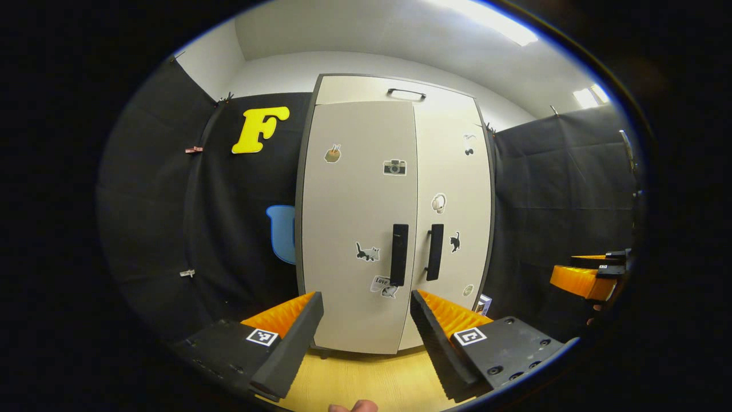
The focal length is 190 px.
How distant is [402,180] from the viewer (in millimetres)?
397

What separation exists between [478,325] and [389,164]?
0.380 meters

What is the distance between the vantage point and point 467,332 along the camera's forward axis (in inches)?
2.54

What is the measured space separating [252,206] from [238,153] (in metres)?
0.335

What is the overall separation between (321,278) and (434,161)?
420mm

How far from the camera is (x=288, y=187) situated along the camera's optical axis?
81.5 cm

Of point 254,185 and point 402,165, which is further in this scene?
point 254,185

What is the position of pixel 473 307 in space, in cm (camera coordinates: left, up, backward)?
(-33.9, -35.4, -41.5)

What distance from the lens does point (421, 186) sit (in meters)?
0.400

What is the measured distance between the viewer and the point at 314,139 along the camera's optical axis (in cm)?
41.3

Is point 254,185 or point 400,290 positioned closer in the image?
point 400,290

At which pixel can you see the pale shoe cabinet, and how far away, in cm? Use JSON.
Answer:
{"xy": [366, 91], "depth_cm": 43.5}

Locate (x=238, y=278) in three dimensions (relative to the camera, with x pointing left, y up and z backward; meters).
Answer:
(0.661, -0.423, -0.717)

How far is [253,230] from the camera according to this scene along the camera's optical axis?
774mm

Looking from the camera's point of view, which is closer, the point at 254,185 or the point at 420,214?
the point at 420,214

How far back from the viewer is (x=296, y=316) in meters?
0.096

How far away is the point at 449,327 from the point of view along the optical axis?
0.252 feet

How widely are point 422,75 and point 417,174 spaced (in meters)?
1.158
